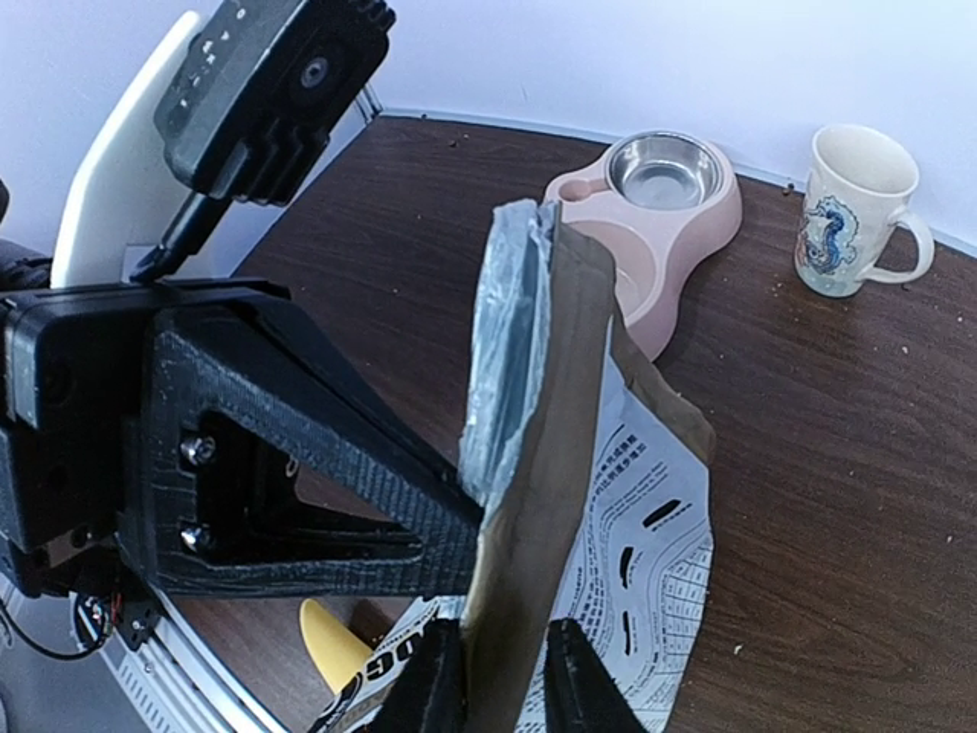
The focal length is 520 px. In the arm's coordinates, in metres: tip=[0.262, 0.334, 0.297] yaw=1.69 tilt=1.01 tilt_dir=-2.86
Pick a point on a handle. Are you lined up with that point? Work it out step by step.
Handle: at (901, 217)
Spot straight below the gripper: (504, 640)
Offset right in the picture ≈ 0.273 m
Offset up in the picture ≈ 0.246 m
Picture right, in the arm's axes = (cos(yaw), sin(yaw)) = (cos(1.69), sin(1.69)) = (-0.119, 0.993)
Picture up, in the arm's axes = (-sin(yaw), cos(yaw)) = (-0.993, -0.119)
Move = offset right · picture right + offset up · picture up = 0.273 · (-0.119, 0.993) + 0.246 · (-0.993, -0.119) = (-0.277, 0.242) m
Target = tip + move = (0.262, 0.334) + (-0.277, 0.242) = (-0.015, 0.576) m
Length of the move = √((-0.277)² + 0.242²) = 0.368 m
Lined up (within 0.02 m)? 0.368 ≥ 0.02, so no
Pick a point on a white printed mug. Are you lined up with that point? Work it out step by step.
White printed mug: at (843, 217)
Spot straight below the gripper: (504, 640)
Offset right in the picture ≈ 0.232 m
Offset up in the picture ≈ 0.267 m
Picture right, in the arm's axes = (cos(yaw), sin(yaw)) = (cos(1.69), sin(1.69)) = (-0.119, 0.993)
Picture up, in the arm's axes = (-sin(yaw), cos(yaw)) = (-0.993, -0.119)
Move = offset right · picture right + offset up · picture up = 0.232 · (-0.119, 0.993) + 0.267 · (-0.993, -0.119) = (-0.293, 0.199) m
Target = tip + move = (0.262, 0.334) + (-0.293, 0.199) = (-0.031, 0.533) m
Length of the move = √((-0.293)² + 0.199²) = 0.354 m
Lined up (within 0.02 m)? 0.354 ≥ 0.02, so no
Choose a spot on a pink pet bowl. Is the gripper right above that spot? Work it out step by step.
Pink pet bowl: at (657, 220)
Spot straight below the gripper: (504, 640)
Offset right in the picture ≈ 0.090 m
Offset up in the picture ≈ 0.342 m
Picture right, in the arm's axes = (cos(yaw), sin(yaw)) = (cos(1.69), sin(1.69)) = (-0.119, 0.993)
Picture up, in the arm's axes = (-sin(yaw), cos(yaw)) = (-0.993, -0.119)
Move = offset right · picture right + offset up · picture up = 0.090 · (-0.119, 0.993) + 0.342 · (-0.993, -0.119) = (-0.350, 0.049) m
Target = tip + move = (0.262, 0.334) + (-0.350, 0.049) = (-0.088, 0.383) m
Length of the move = √((-0.350)² + 0.049²) = 0.353 m
Lined up (within 0.02 m)? 0.353 ≥ 0.02, so no
